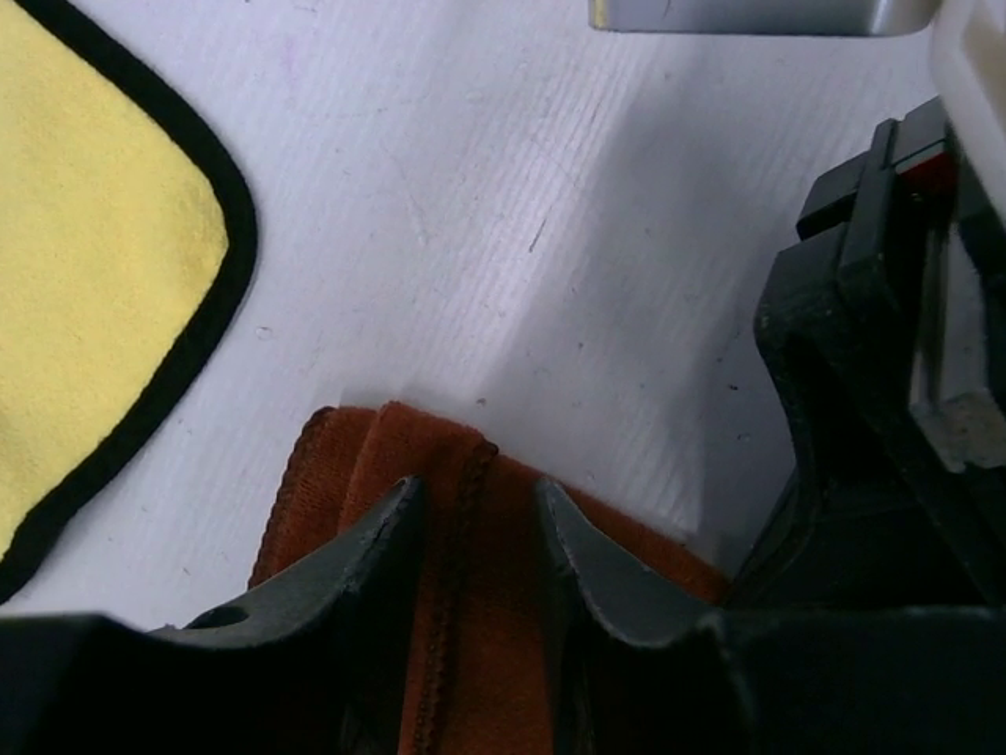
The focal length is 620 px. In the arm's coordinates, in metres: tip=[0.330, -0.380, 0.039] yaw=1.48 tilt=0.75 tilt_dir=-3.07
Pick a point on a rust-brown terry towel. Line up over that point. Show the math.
Rust-brown terry towel: at (477, 700)
Spot straight below the gripper: (487, 472)
Error right in the image ~ -0.002 m
Error up in the image ~ -0.063 m
Image right, in the arm's axes = (cos(yaw), sin(yaw)) = (cos(1.48), sin(1.48)) = (0.091, 0.996)
Image up, in the arm's axes = (-sin(yaw), cos(yaw)) = (-0.996, 0.091)
Move = error right * image right + error up * image up = -0.002 * (0.091, 0.996) + (-0.063) * (-0.996, 0.091) = (0.063, -0.008) m
New position = tip + move = (0.330, -0.380) + (0.063, -0.008) = (0.393, -0.388) m
Length of the move = sqrt(0.063**2 + (-0.008)**2) = 0.064 m
Lined up before moving (within 0.02 m)? 0.064 >= 0.02, so no
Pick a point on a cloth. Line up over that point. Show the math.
Cloth: at (128, 216)
Spot straight below the gripper: (487, 472)
Error right in the image ~ -0.106 m
Error up in the image ~ 0.068 m
Image right, in the arm's axes = (cos(yaw), sin(yaw)) = (cos(1.48), sin(1.48)) = (0.091, 0.996)
Image up, in the arm's axes = (-sin(yaw), cos(yaw)) = (-0.996, 0.091)
Move = error right * image right + error up * image up = -0.106 * (0.091, 0.996) + 0.068 * (-0.996, 0.091) = (-0.077, -0.099) m
New position = tip + move = (0.330, -0.380) + (-0.077, -0.099) = (0.253, -0.479) m
Length of the move = sqrt((-0.077)**2 + (-0.099)**2) = 0.125 m
Lined up before moving (within 0.02 m)? 0.125 >= 0.02, so no
